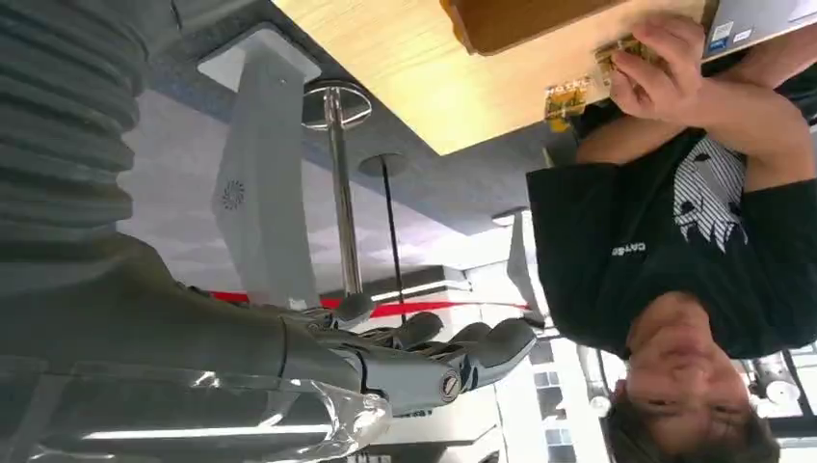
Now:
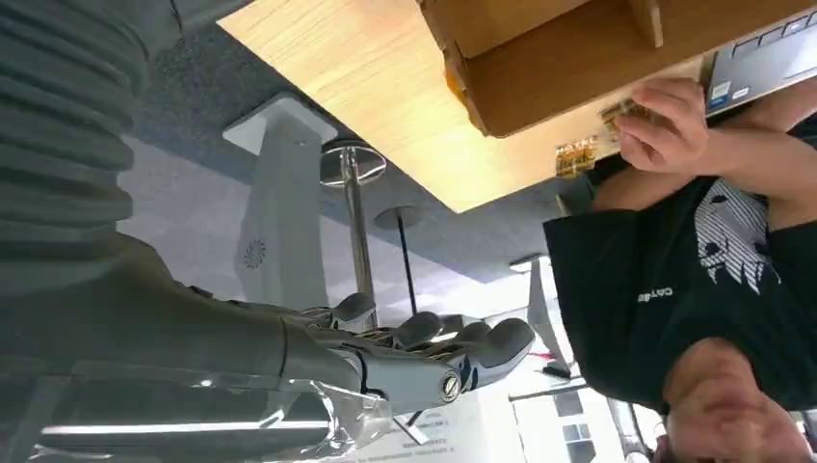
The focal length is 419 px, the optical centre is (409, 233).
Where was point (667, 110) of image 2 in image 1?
[665, 49]
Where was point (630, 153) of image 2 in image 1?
[621, 96]
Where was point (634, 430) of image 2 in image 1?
[600, 376]
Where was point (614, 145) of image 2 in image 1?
[605, 88]
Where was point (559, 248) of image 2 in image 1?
[541, 201]
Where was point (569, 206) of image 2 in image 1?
[555, 161]
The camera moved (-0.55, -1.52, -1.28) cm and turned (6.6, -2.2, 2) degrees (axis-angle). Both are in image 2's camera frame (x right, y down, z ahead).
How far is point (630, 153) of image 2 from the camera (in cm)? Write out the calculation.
Same point in image 1: (621, 96)
Lens distortion: small
With the camera's turn undone = (621, 96) rotated by (-6.6, 2.2, -2) degrees = (630, 138)
Shift in y = 138 - 153 = -15 px
Pixels from centre = 138 - 233 = -95 px
Depth = (focal length * move down - pixels from centre * move ahead) / shift = (419 * (-1.52) - (-95) * (-1.28)) / (-15) = (-636.88 - 121.6) / (-15) = -758.48 / (-15) = 50.6 cm
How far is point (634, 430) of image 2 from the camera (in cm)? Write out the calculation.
Same point in image 1: (600, 376)
Lens distortion: small
With the camera's turn undone = (600, 376) rotated by (-6.6, 2.2, -2) degrees = (636, 428)
Shift in x = 636 - 634 = 2 px, too small to triangulate
Depth ~ 161.8 cm
